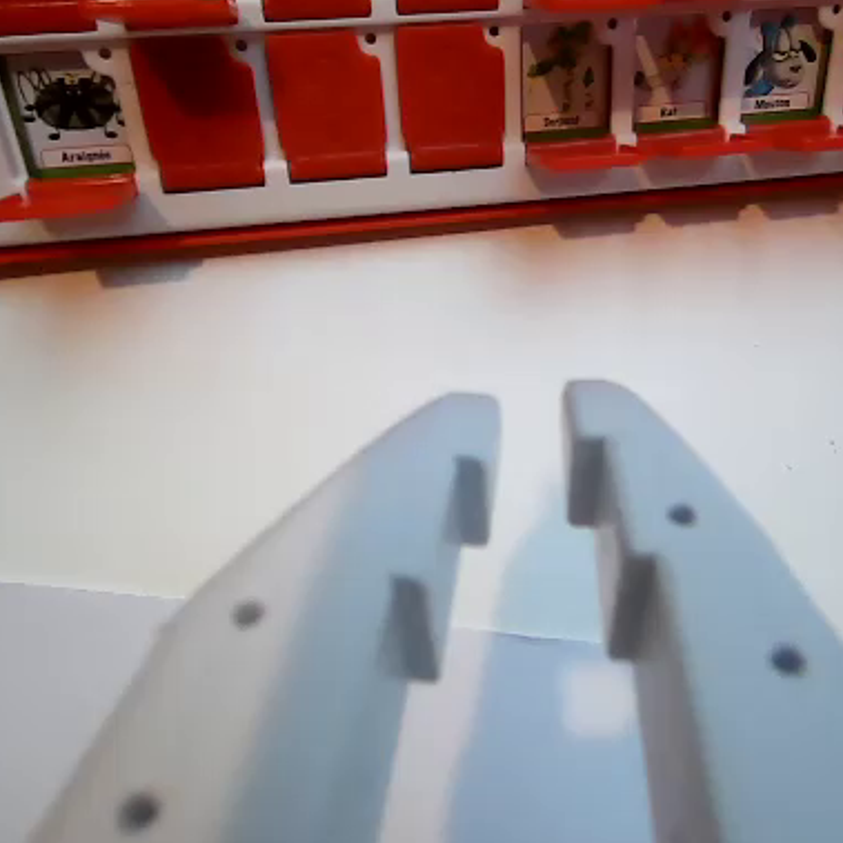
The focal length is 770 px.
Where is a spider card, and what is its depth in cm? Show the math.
Pixel: (65, 110)
Edge pixels: (13, 125), (117, 102)
Span in the image = √((117 - 13)² + (125 - 102)²) = 107 px
True span ≈ 2.6 cm
Distance = focal length × true span / span in the image = 770 × 2.6 / 107 = 18.7 cm
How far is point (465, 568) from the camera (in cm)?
19.1
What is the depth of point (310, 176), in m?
0.201
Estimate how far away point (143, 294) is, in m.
0.208
